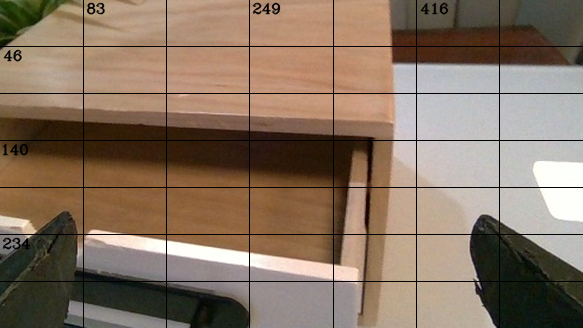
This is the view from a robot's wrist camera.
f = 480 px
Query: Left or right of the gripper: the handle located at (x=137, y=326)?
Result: Left.
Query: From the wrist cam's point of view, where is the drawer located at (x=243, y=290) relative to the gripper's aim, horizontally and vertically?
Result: 0.2 cm to the left / 11.7 cm down.
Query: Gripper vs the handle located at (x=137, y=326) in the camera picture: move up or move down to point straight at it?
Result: Down.
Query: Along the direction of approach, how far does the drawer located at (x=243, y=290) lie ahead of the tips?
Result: 8.4 cm.
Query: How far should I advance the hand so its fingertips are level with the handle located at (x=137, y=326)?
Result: 9.4 cm.
